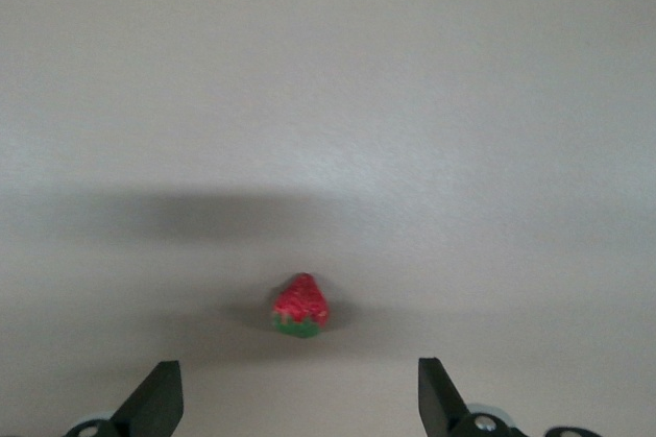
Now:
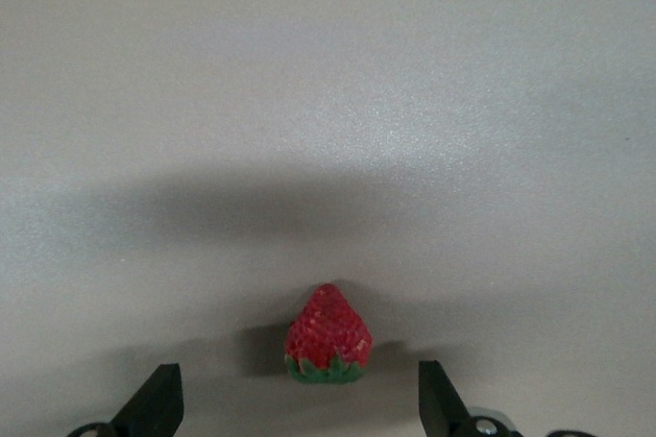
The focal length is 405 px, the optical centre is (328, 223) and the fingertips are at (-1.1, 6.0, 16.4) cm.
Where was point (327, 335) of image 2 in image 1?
[303, 303]
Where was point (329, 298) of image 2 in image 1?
[306, 282]
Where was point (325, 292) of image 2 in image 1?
[305, 278]
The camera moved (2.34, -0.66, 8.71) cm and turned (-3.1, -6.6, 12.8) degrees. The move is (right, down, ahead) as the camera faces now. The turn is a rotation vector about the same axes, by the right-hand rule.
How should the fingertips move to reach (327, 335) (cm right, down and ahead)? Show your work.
Same point in image 1: (303, 303)
Lens distortion: small
With the camera's turn undone = (303, 303) rotated by (3.1, 6.6, -12.8) degrees = (365, 279)
Shift in y = 279 - 335 = -56 px
Pixels from centre = 279 - 223 = 56 px
Depth = (focal length × move down - pixels from centre × move ahead) / shift = (405 × (-0.66) - 56 × 8.71) / (-56) = (-267.3 - 487.76) / (-56) = -755.06 / (-56) = 13.5 cm
Right of the camera = (x - centre x) × depth / focal length = (327 - 328) × 13.5 / 405 = 0.0 cm
Down from the camera = (y - centre y) × depth / focal length = (335 - 223) × 13.5 / 405 = 3.7 cm
From the fingertips = (right, down, depth) - fingertips = (0.0, 3.7, 13.5) - (-1.1, 6.0, 16.4) = (1.1, -2.3, -2.9) cm
If I closed now, would that point be between the fingertips? no
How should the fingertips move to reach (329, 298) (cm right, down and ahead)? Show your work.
Same point in image 1: (306, 282)
Lens distortion: small
With the camera's turn undone = (306, 282) rotated by (3.1, 6.6, -12.8) degrees = (363, 258)
Shift in y = 258 - 298 = -40 px
Pixels from centre = 258 - 223 = 35 px
Depth = (focal length × move down - pixels from centre × move ahead) / shift = (405 × (-0.66) - 35 × 8.71) / (-40) = (-267.3 - 304.85) / (-40) = -572.15 / (-40) = 14.3 cm
Right of the camera = (x - centre x) × depth / focal length = (329 - 328) × 14.3 / 405 = 0.0 cm
Down from the camera = (y - centre y) × depth / focal length = (298 - 223) × 14.3 / 405 = 2.6 cm
From the fingertips = (right, down, depth) - fingertips = (0.0, 2.6, 14.3) - (-1.1, 6.0, 16.4) = (1.1, -3.4, -2.1) cm
If I closed now, would that point be between the fingertips? no
